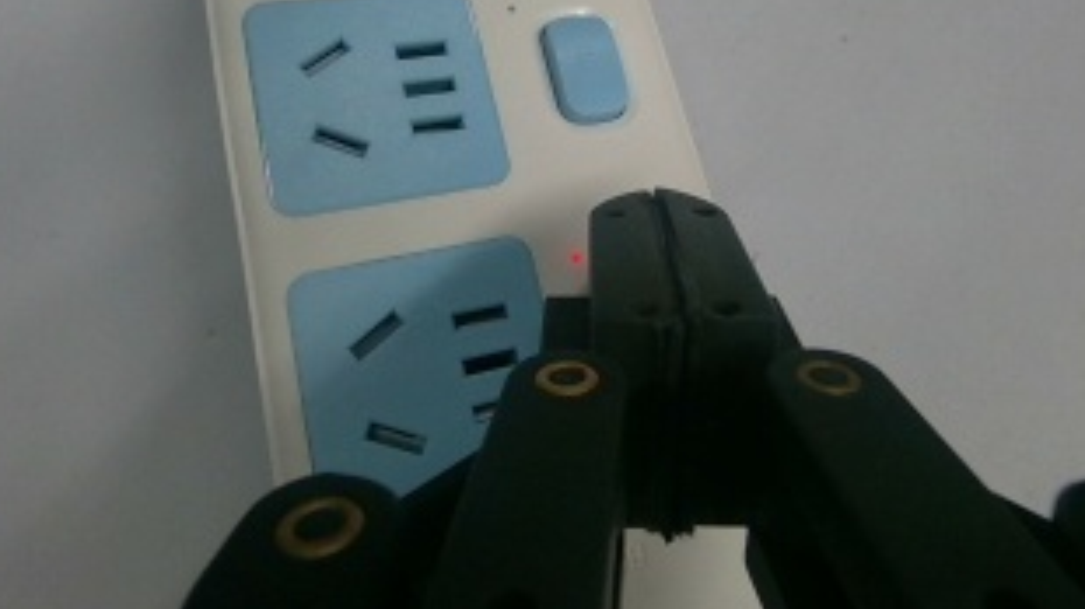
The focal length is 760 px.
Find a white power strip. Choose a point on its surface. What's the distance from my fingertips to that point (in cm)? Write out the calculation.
Where the fingertips would meet: pixel (650, 250), depth ~ 11.2 cm
White power strip: pixel (449, 96), depth ~ 11.5 cm
Forward = object depth - fingertip depth = 11.5 - 11.2 = 0.3 cm
Right of the fingertips ~ -3.0 cm
Down from the fingertips ~ -2.3 cm
Distance = sqrt(forward**2 + right**2 + down**2) = sqrt(0.3**2 + (-3.0)**2 + (-2.3)**2) = 3.8 cm
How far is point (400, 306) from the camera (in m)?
0.103
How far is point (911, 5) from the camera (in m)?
0.184
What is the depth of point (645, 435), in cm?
7.8
